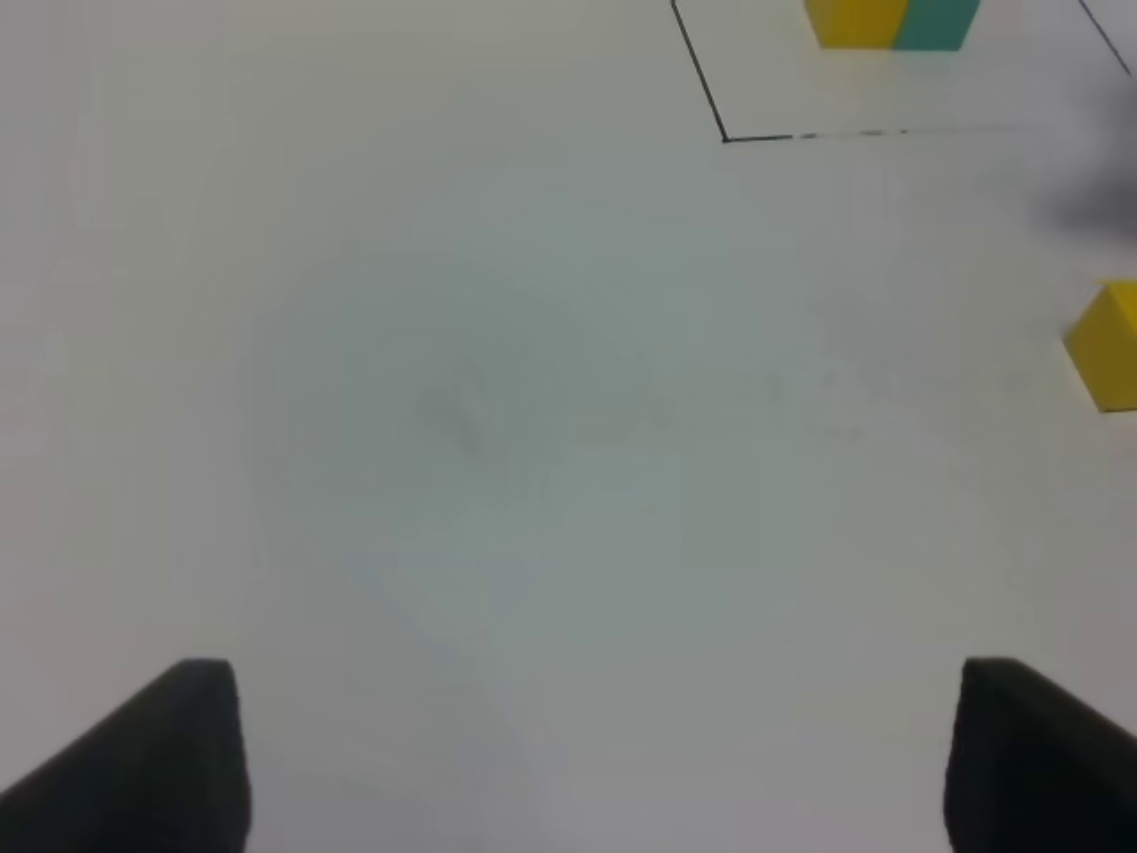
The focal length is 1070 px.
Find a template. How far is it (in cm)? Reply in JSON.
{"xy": [729, 132], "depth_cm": 51.4}
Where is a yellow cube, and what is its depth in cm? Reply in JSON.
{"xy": [1109, 343], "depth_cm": 43.1}
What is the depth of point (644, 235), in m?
0.47
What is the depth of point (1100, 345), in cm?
43.6
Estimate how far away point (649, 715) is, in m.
0.35
